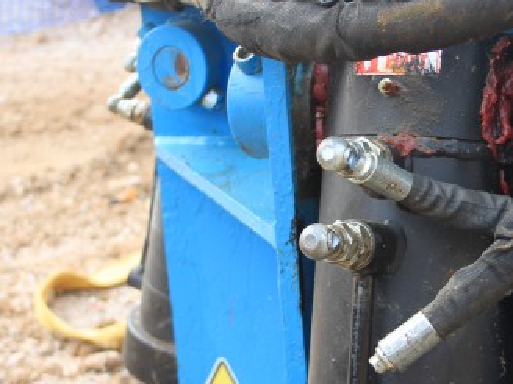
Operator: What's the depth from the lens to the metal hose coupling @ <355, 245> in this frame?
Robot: 1.118 m
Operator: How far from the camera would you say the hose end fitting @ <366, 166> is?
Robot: 1.052 m
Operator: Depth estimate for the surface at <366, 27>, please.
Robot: 1.044 m
